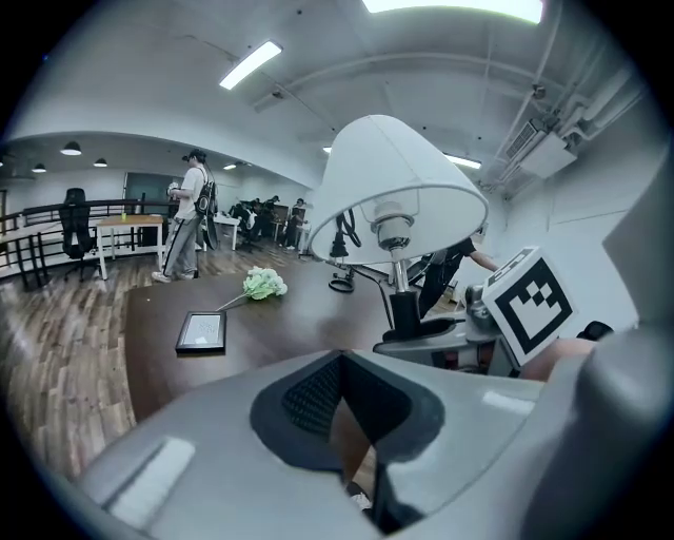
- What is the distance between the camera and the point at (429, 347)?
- 0.133 m
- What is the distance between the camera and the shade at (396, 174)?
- 0.099 m
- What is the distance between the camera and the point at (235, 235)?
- 3.261 m
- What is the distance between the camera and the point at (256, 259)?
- 3.166 m
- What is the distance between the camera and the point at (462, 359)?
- 0.118 m
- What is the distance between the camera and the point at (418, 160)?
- 0.101 m
